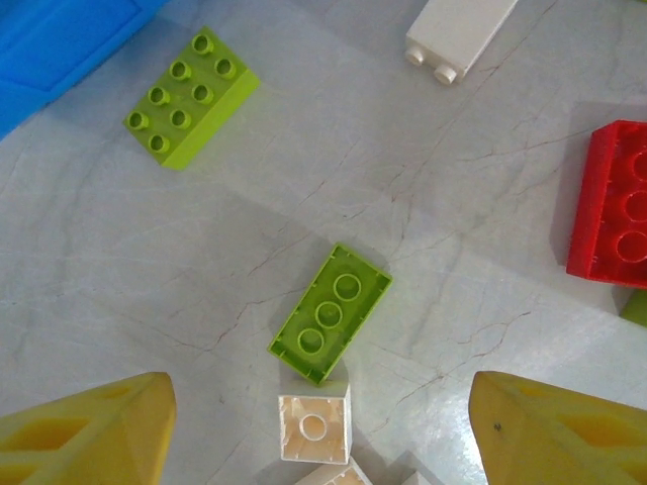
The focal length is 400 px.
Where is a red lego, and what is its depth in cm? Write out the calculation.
Location: (614, 207)
Edges: (606, 125), (606, 282)
Size in the image = 282 - 125 = 157 px
Physical size: about 6.3 cm
Distance = focal length * physical size / size in the image = 400 * 6.3 / 157 = 16.1 cm
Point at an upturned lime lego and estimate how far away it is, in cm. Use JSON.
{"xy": [331, 312], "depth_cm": 19.1}
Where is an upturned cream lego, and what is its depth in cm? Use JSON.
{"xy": [314, 427], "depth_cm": 18.3}
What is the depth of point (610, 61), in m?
0.173
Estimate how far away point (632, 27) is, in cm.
17.1
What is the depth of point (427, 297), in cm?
19.2
